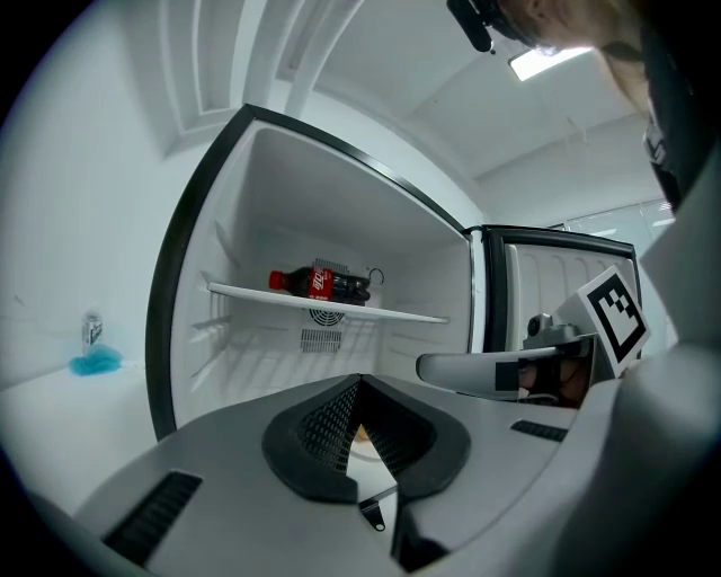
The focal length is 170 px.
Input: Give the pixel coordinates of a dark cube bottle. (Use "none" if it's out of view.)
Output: none
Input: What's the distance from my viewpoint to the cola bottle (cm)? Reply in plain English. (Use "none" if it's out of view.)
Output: Around 24.2 centimeters.
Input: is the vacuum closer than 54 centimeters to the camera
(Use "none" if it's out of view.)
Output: none
